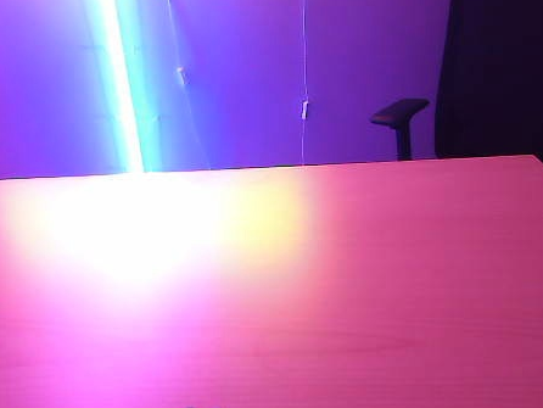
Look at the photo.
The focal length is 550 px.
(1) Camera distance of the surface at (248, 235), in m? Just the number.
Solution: 0.550
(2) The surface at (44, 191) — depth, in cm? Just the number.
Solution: 70.7
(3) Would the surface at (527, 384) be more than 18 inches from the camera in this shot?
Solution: no
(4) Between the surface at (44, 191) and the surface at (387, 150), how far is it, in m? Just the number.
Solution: 1.371
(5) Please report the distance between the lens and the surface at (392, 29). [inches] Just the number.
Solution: 68.5
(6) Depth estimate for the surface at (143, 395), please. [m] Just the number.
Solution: 0.350
